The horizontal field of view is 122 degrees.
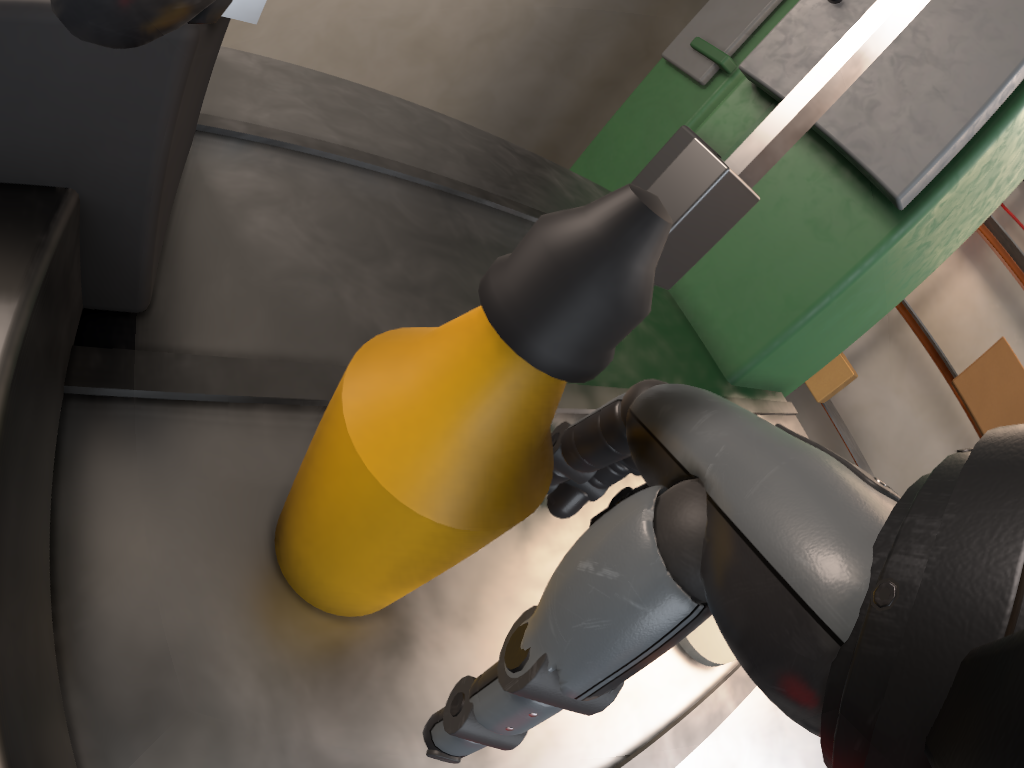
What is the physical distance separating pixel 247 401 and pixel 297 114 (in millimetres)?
374

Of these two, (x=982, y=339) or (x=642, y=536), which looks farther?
(x=982, y=339)

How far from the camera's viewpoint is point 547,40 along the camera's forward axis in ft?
9.943

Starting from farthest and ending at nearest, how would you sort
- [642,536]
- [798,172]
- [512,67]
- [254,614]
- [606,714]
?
[512,67] > [798,172] > [606,714] > [254,614] > [642,536]

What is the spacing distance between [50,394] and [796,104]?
514mm

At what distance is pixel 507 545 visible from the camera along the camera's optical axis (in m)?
0.263

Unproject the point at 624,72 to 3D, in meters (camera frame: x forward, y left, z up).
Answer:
(3.456, -0.966, 2.676)

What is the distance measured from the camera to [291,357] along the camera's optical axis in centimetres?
25.5

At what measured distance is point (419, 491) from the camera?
4.42 inches

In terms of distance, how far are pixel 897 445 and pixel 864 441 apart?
0.753 ft

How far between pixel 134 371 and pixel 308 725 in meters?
0.178

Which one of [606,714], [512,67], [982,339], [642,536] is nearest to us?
[642,536]

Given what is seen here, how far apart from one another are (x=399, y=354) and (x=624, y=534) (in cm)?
7.3

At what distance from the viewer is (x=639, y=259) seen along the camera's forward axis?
90mm

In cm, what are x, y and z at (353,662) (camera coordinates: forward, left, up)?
(17.6, 6.8, -12.0)

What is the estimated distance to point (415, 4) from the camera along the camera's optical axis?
2494 millimetres

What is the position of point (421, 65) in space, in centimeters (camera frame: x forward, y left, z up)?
(291.9, 65.7, 231.0)

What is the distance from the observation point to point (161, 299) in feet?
0.721

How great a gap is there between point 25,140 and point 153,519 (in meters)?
0.171

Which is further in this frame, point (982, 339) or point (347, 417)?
point (982, 339)

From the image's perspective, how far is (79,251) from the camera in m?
0.155

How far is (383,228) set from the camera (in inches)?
15.05

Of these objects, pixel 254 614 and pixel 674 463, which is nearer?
pixel 674 463
